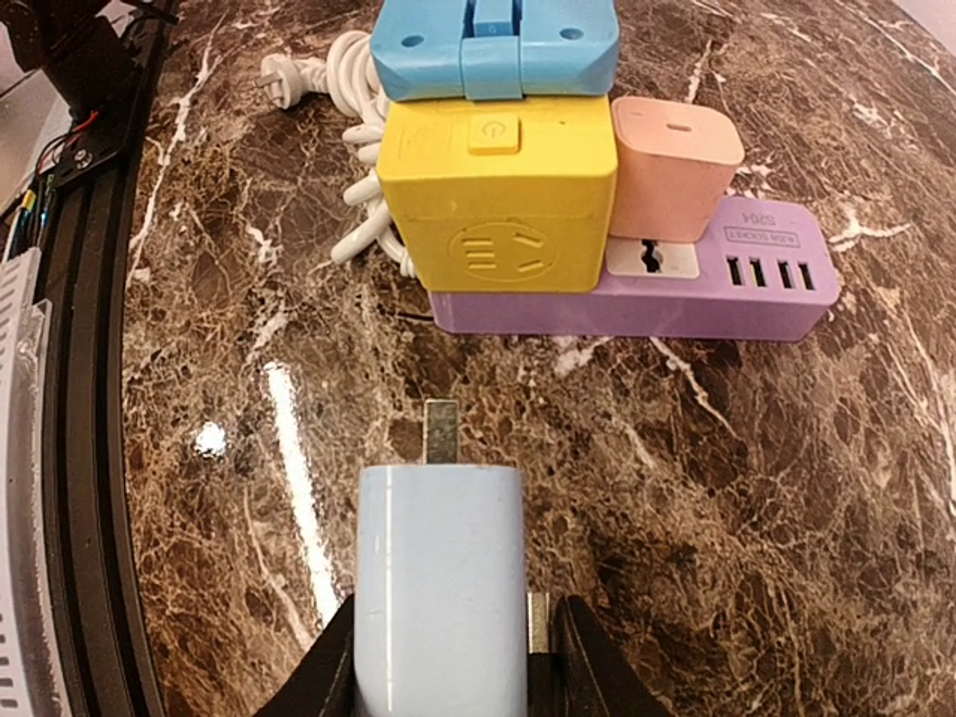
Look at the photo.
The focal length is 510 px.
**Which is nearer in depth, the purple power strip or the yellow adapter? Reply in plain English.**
The yellow adapter is closer to the camera.

